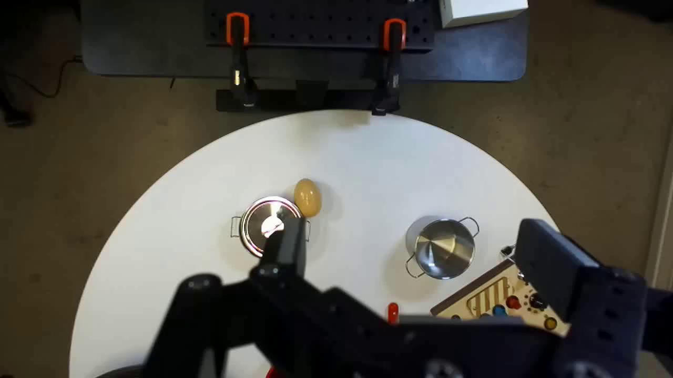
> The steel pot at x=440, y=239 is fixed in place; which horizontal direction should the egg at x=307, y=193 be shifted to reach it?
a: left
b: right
b
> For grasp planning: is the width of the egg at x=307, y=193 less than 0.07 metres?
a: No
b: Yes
b
